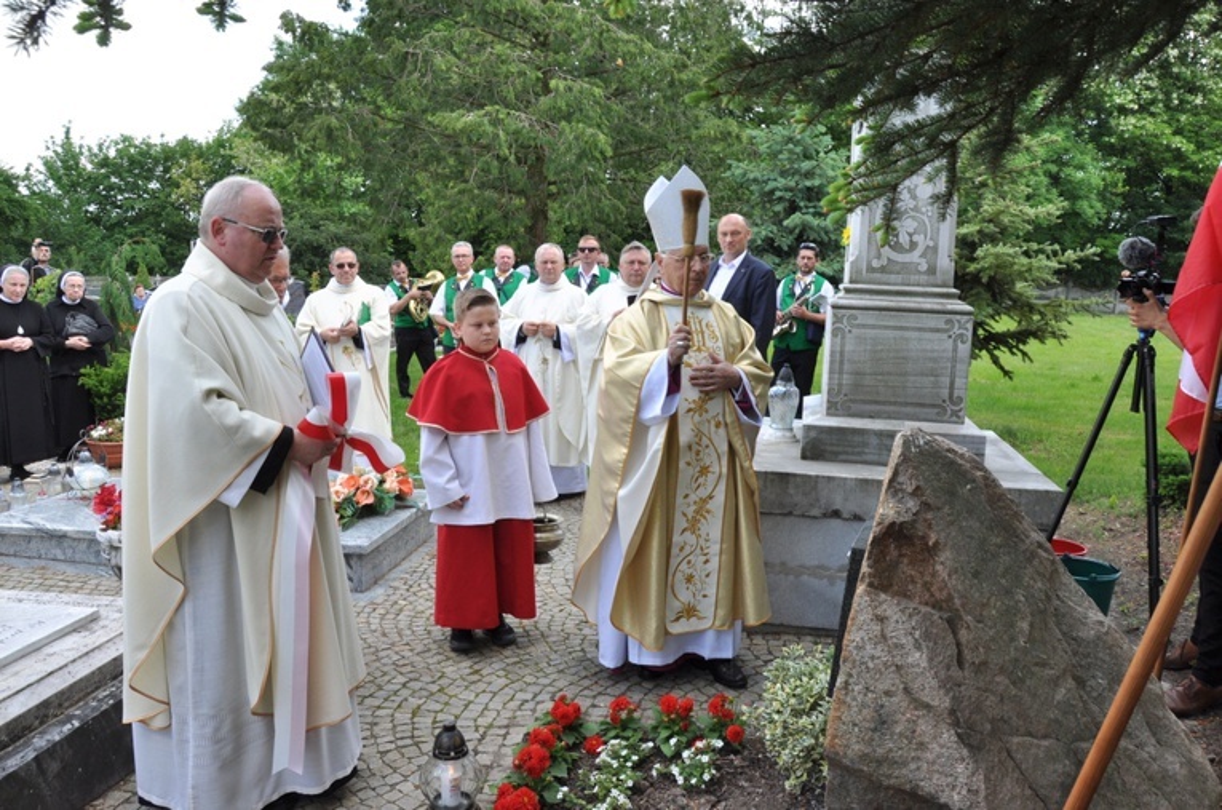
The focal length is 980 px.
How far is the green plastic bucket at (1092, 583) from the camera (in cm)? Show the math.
Edges: (1061, 556), (1108, 613)
Physical span: about 33.7 cm
Apparent span = sqrt((1108 - 1061)^2 + (613 - 556)^2) = 74 px
Distance = focal length * physical span / apparent span = 980 * 33.7 / 74 = 446.3 cm
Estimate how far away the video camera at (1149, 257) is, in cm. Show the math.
Edges: (1162, 214), (1162, 302)
Physical span: about 38.7 cm
Apparent span = 302 - 214 = 88 px
Distance = focal length * physical span / apparent span = 980 * 38.7 / 88 = 431.0 cm
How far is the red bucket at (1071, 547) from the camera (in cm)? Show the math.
Edges: (1050, 544), (1087, 551)
Physical span: about 19.5 cm
Apparent span = sqrt((1087 - 1050)^2 + (551 - 544)^2) = 38 px
Distance = focal length * physical span / apparent span = 980 * 19.5 / 38 = 502.9 cm
